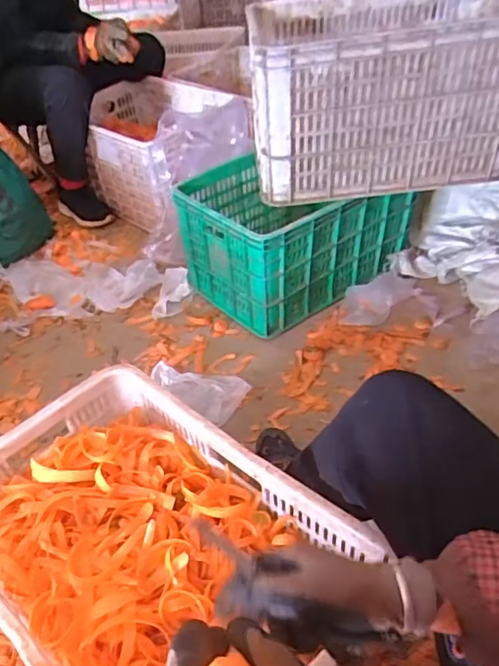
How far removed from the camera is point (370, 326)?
4.077 feet

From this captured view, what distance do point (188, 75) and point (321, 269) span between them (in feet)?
3.457

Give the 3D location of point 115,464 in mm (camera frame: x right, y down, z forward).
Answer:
(-193, 193, 729)

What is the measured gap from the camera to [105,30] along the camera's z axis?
1.604 m

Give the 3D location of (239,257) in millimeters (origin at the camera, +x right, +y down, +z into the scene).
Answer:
(-27, -142, 1182)

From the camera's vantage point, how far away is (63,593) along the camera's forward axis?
0.582 metres

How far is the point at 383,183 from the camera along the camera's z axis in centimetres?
117.6

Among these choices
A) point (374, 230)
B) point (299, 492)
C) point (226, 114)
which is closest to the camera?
point (299, 492)

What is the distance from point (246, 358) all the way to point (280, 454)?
1.066 feet

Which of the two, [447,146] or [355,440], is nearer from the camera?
[355,440]

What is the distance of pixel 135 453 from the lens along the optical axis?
74.6cm

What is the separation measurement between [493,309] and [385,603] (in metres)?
0.905

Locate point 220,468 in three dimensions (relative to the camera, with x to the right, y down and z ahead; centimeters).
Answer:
(-4.2, 19.5, 72.4)

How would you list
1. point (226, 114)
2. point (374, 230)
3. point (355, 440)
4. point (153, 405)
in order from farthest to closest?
point (226, 114), point (374, 230), point (153, 405), point (355, 440)

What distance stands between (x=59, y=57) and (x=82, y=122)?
0.633 ft

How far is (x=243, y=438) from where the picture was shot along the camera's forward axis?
101.1 cm

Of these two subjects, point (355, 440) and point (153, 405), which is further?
point (153, 405)

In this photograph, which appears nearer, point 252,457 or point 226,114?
point 252,457

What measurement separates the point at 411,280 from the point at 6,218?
1.044 meters

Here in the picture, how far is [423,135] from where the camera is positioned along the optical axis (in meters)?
1.125

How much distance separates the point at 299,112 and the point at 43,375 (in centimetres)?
75.3

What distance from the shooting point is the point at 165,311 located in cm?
133.0

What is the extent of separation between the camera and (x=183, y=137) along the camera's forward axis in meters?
1.466
